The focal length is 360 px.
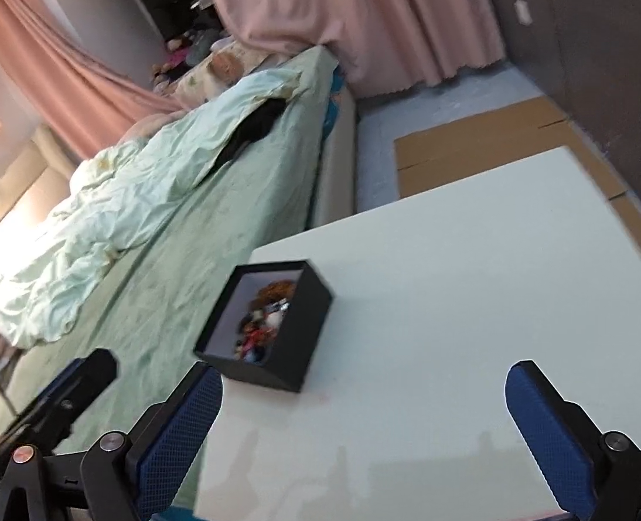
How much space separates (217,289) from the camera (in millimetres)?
508

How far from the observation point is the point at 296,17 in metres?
1.359

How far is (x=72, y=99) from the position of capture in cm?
172.0

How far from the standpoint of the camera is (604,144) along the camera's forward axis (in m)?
0.775

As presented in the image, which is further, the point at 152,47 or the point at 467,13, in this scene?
the point at 152,47

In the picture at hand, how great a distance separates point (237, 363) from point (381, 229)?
0.221m

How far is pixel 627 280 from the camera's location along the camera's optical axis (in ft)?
0.698

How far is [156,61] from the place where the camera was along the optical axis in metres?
2.126

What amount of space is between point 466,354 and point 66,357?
0.835 metres

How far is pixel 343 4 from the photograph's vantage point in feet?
4.307

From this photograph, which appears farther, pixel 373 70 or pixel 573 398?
pixel 373 70

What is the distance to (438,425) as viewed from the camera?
0.238 m

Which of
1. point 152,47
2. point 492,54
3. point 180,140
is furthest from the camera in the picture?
point 152,47

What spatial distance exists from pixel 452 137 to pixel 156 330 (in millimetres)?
1197

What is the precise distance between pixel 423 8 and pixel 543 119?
2.374 feet

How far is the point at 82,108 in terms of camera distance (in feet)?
5.868

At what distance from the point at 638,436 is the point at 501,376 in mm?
118

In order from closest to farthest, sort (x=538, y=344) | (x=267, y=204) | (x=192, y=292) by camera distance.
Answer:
(x=538, y=344) < (x=192, y=292) < (x=267, y=204)

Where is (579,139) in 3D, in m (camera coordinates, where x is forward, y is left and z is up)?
(0.904, -0.826, 0.404)

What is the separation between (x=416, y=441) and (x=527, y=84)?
1599 millimetres

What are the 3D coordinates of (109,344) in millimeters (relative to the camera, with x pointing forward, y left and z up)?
(578, 396, -152)

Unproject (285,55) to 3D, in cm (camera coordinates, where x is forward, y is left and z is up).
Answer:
(148.5, 18.8, 94.8)

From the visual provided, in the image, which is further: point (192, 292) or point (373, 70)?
point (373, 70)
